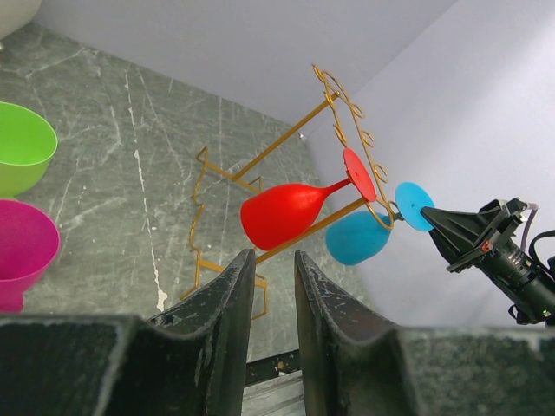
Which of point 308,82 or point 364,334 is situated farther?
point 308,82

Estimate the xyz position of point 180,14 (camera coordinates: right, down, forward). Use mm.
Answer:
(-209, -428, 734)

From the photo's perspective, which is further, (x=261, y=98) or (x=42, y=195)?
(x=261, y=98)

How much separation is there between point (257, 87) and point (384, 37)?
381mm

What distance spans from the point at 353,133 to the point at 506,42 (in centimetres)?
44.3

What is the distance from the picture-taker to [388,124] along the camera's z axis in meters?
1.003

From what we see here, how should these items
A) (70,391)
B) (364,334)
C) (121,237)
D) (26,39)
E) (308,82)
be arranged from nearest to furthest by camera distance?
(70,391), (364,334), (121,237), (26,39), (308,82)

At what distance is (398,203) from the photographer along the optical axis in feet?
1.488

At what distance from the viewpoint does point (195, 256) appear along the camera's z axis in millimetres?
628

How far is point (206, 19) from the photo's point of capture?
761 mm

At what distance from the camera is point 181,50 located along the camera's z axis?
811mm

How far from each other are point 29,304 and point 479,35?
1.083 metres

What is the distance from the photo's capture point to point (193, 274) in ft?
1.987

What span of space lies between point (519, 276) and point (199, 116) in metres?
0.740

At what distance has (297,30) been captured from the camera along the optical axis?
85.0 cm

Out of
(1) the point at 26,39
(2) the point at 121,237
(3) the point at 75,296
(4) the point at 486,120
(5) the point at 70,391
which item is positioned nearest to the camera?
(5) the point at 70,391

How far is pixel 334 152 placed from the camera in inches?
44.69

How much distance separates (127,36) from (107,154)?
31.1 cm

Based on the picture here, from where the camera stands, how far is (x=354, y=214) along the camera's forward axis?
55.0cm

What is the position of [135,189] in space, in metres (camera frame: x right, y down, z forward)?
(-0.258, -0.038, 0.619)

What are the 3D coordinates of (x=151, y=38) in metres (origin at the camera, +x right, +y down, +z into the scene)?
(-0.285, -0.391, 0.765)

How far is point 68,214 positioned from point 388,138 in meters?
0.837

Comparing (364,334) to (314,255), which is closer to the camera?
(364,334)
